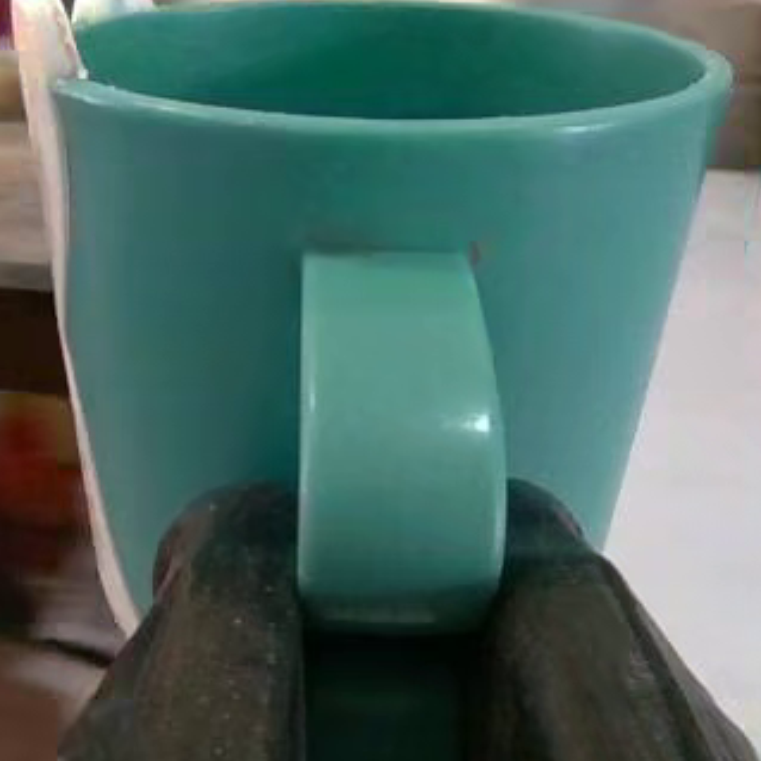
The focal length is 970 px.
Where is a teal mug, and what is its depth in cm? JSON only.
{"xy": [368, 239], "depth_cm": 8.5}
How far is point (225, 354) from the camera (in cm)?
9.6
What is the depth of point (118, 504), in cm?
12.5
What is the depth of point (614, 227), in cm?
9.3
